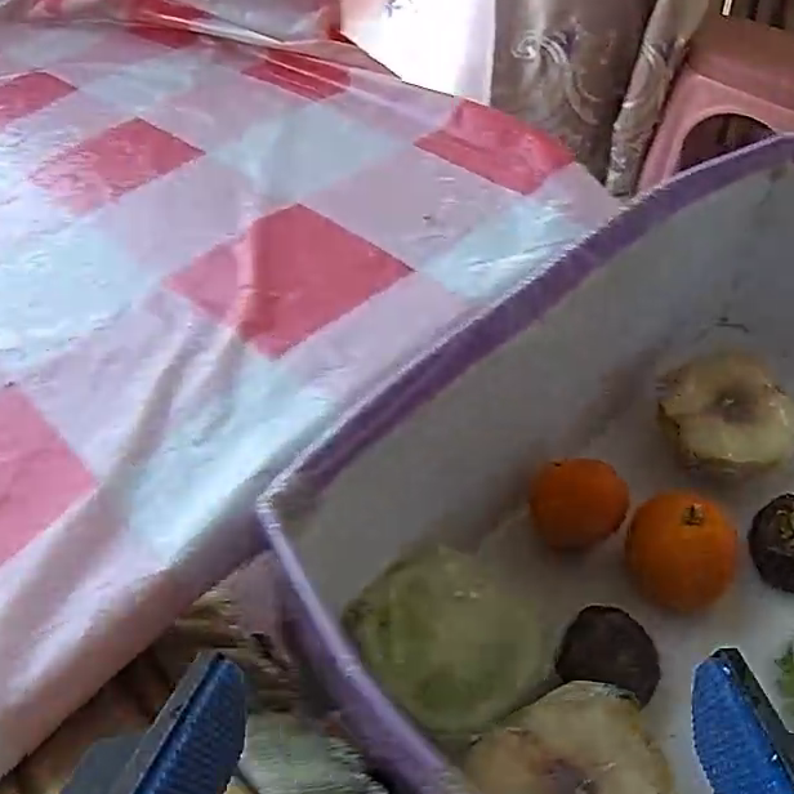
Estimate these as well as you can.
If you average the pixel positions of the orange near (575,498) and the pink stool near (761,72), is the result to the right or left of the pink stool near (761,72)? Answer: Left.
Applying a synthetic depth-of-field filter focused right near the lens, which would lose less detail, the orange near (575,498) or the pink stool near (761,72)? Answer: The orange.
If you tore the picture into two strips with a vertical tear separating the pink stool near (761,72) from the orange near (575,498), which strip would the pink stool near (761,72) be on, the left or right strip? Answer: Right.
Would the camera flash's light be stronger by the time it reached the pink stool near (761,72) than at the orange near (575,498)? Answer: No.
